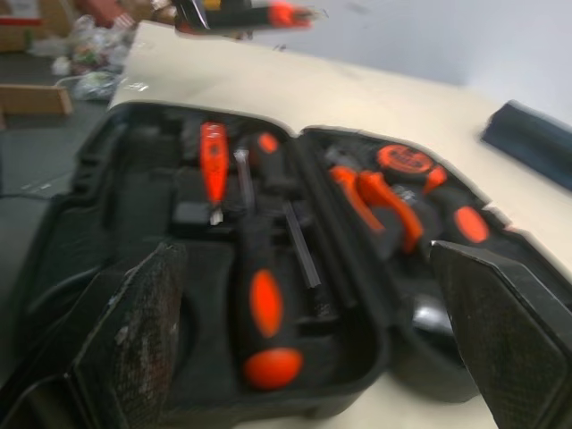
<question>Please report the distance between the lens and the surface at <525, 356>. Measure in cm. Just the number.</question>
<answer>6.1</answer>
<question>Let me know the depth of the surface at <502, 243>. Measure in cm. Just the number.</question>
<answer>23.8</answer>
<question>Given 9 cm, is the surface at <204, 204> nearer the camera than that? Answer yes or no.</question>
<answer>no</answer>
<question>depth from camera for the surface at <151, 321>
Measure in cm. Just the number.</question>
<answer>6.9</answer>
